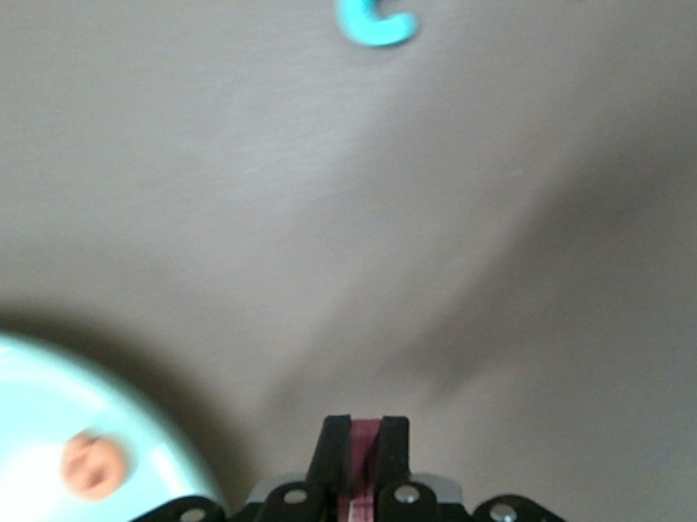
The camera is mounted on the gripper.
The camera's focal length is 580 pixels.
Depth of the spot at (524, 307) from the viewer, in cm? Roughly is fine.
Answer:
about 21 cm
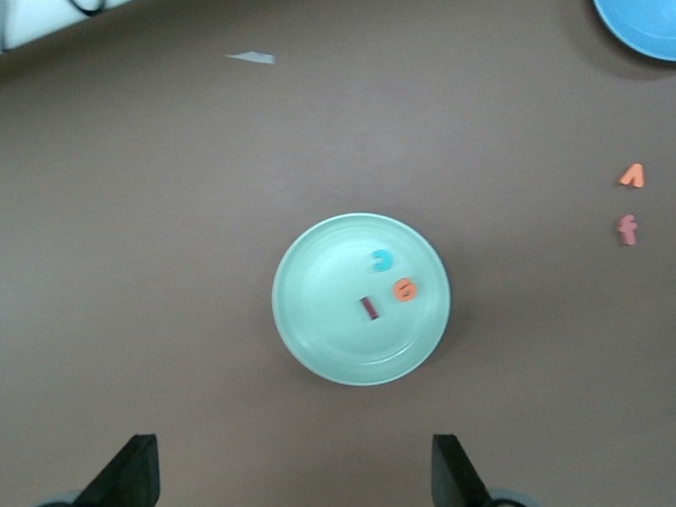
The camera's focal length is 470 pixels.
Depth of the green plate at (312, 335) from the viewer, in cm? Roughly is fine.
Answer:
about 54 cm
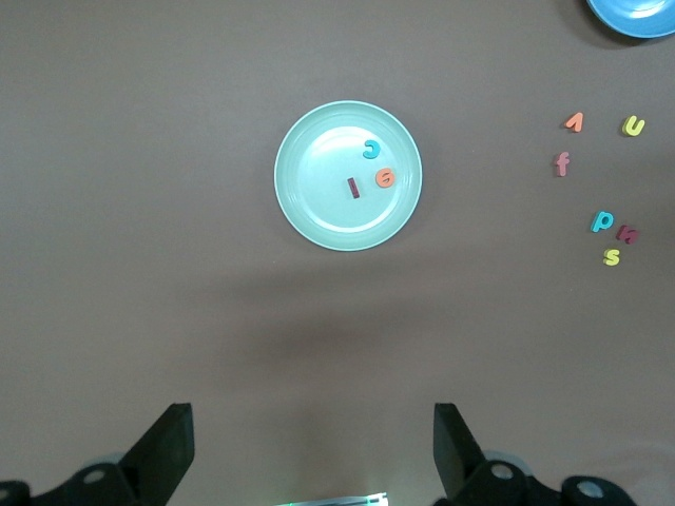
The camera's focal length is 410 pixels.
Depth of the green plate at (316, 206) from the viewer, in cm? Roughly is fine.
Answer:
about 57 cm
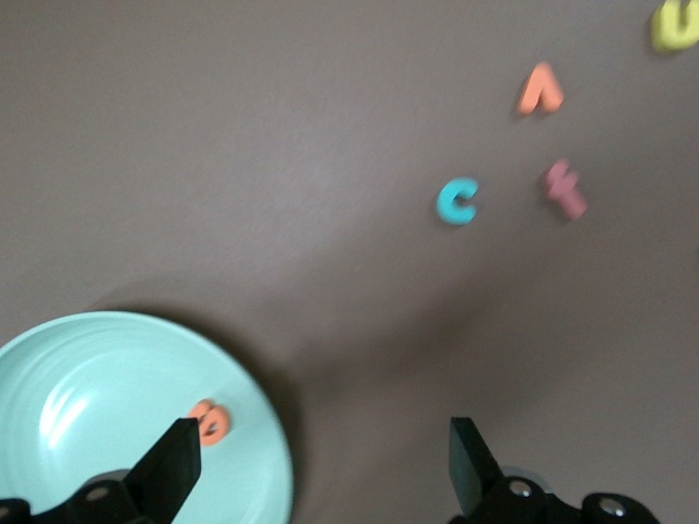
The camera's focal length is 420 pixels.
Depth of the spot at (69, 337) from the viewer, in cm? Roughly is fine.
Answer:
about 24 cm
